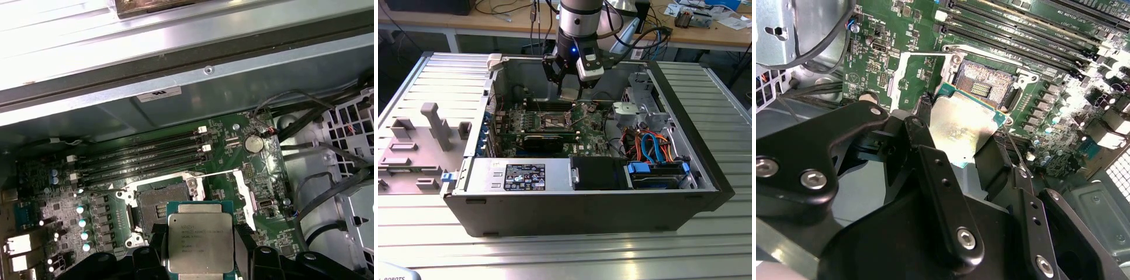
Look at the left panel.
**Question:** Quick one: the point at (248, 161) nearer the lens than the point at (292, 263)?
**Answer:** no

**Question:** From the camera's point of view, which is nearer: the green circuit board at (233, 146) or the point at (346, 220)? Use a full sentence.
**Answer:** Between the green circuit board at (233, 146) and the point at (346, 220), the one closer to the camera is the point at (346, 220).

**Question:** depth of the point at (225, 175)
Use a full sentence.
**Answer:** The point at (225, 175) lies at roughly 10.3 inches from the camera.

